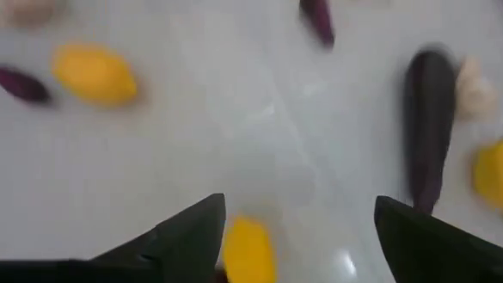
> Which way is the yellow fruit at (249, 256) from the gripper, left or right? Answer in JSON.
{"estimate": "left"}
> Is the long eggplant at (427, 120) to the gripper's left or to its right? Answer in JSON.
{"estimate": "right"}
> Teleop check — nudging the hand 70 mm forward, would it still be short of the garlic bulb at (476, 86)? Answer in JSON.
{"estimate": true}
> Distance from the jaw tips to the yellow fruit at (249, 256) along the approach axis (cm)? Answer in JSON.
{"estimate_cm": 9.3}
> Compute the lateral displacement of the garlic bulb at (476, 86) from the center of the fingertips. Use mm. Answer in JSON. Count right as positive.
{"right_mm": 172}
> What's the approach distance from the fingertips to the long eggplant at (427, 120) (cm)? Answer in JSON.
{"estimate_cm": 15.1}
